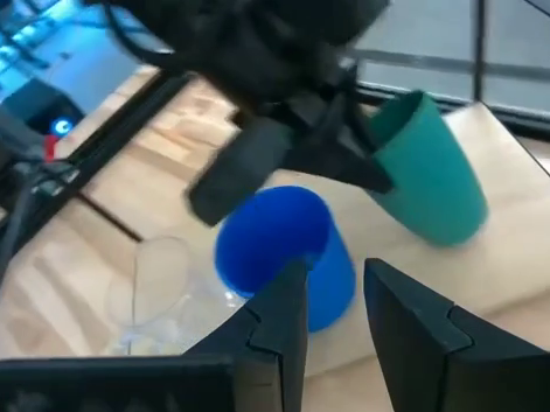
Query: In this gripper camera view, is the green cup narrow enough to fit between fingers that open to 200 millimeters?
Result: yes
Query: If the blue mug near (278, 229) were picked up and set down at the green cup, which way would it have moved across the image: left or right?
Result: right
